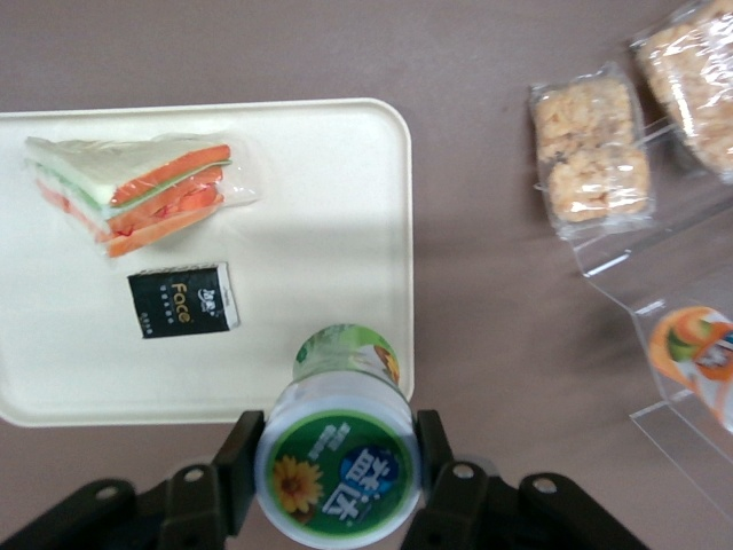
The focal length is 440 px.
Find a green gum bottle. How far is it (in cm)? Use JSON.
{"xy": [341, 440], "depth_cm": 13.5}
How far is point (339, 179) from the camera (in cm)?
34.7
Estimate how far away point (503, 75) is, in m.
0.33
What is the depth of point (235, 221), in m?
0.36
